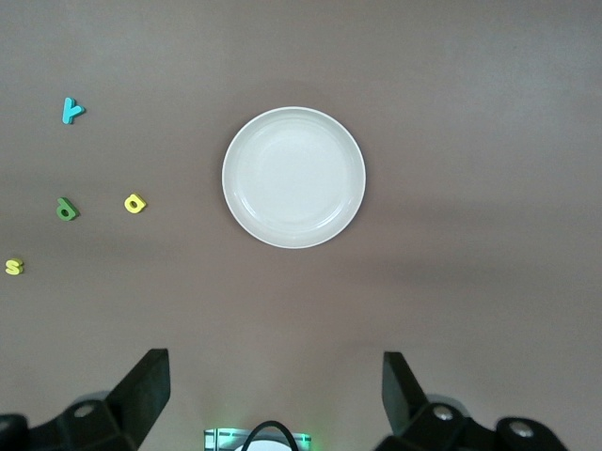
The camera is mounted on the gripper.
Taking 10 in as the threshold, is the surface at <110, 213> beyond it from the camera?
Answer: Yes.
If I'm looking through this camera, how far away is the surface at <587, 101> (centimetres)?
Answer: 50.1 cm.
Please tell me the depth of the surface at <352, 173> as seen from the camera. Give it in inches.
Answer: 20.1 in.
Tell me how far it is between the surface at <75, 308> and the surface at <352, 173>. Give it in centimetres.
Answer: 49.3 cm.
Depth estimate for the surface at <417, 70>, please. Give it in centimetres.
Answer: 48.7 cm.
